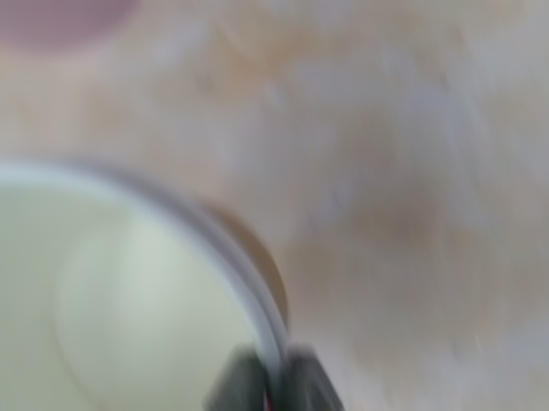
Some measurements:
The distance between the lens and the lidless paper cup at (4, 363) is 19cm.
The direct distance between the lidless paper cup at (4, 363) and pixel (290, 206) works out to 13cm.
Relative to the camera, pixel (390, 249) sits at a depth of 29cm.
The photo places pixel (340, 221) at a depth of 30cm.
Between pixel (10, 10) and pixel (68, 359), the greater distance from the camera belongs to pixel (10, 10).
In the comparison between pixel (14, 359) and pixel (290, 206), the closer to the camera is pixel (14, 359).
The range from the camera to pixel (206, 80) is 31cm.
